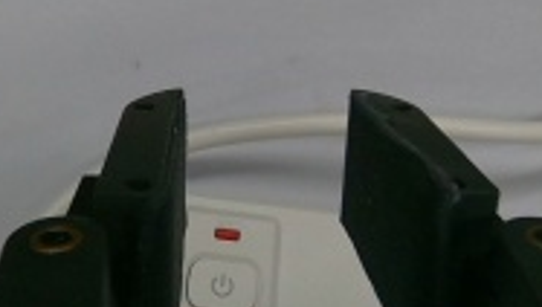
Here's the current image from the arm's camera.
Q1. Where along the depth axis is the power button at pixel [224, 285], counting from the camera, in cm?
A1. 16.2 cm

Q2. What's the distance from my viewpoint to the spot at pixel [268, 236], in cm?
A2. 17.0 cm

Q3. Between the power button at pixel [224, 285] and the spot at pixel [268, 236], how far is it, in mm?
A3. 18 mm

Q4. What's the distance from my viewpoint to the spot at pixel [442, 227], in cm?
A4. 8.2 cm

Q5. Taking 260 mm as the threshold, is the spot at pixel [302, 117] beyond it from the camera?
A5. No

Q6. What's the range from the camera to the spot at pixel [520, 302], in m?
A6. 0.070 m

